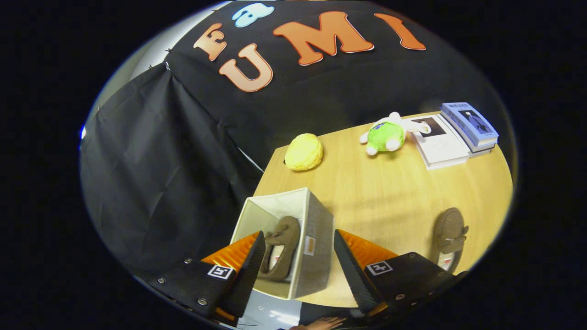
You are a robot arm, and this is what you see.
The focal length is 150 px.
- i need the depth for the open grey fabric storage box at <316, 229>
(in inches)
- 10.8 in
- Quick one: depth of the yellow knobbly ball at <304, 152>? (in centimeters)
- 54.6 cm
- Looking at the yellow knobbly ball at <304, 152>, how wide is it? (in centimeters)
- 14.4 cm
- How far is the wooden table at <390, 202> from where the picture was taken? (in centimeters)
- 34.2 cm
